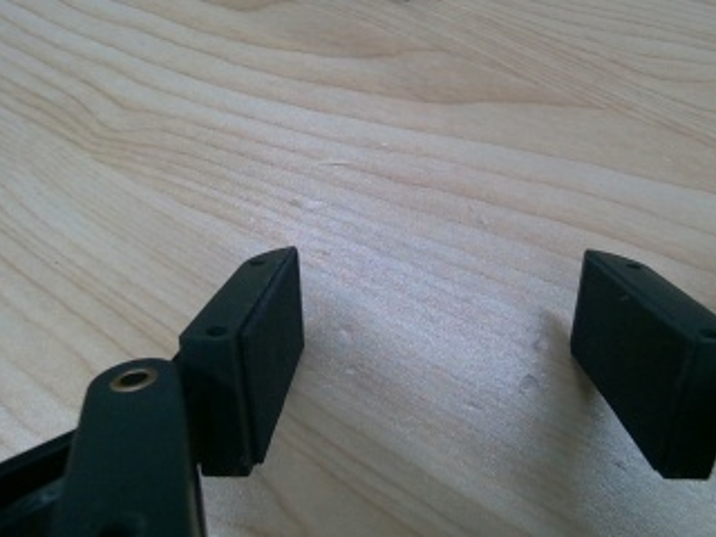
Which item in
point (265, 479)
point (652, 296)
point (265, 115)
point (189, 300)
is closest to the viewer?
point (652, 296)

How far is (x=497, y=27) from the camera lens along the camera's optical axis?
15.7 cm

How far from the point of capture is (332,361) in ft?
0.346

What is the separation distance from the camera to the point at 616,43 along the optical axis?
15.1 centimetres

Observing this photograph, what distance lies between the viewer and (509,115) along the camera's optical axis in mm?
137

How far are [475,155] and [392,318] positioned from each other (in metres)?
0.053

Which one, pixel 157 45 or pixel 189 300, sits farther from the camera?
pixel 157 45

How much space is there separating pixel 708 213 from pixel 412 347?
0.085m

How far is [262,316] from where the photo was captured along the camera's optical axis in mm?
73

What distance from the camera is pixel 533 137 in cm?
13.3

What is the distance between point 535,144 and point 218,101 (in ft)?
0.304

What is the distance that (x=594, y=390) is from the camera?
3.86 inches

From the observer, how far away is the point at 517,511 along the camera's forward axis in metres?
0.089

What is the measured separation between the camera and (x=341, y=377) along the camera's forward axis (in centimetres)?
10.4

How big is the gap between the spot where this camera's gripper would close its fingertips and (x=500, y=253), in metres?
0.019

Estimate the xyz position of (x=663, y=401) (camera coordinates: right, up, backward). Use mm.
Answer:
(44, -19, -66)

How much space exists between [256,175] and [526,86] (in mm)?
85

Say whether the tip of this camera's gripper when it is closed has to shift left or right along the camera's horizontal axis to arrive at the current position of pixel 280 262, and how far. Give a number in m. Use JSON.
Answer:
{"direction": "left", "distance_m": 0.032}

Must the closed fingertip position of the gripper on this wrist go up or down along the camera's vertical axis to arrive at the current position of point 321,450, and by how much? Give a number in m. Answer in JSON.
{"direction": "down", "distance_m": 0.029}

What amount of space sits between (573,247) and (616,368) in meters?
0.045

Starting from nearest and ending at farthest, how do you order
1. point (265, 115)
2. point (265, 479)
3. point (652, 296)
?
1. point (652, 296)
2. point (265, 479)
3. point (265, 115)

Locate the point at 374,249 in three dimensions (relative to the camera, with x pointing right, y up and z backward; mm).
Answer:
(4, 5, -118)

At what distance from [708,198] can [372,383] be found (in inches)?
3.94

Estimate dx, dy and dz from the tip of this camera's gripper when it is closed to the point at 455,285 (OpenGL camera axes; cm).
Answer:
(0.4, 0.3, -0.1)

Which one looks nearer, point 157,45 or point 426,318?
point 426,318

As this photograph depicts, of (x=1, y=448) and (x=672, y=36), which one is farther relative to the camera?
(x=672, y=36)

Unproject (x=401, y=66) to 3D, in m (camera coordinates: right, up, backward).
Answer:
(0.014, 0.063, -0.150)
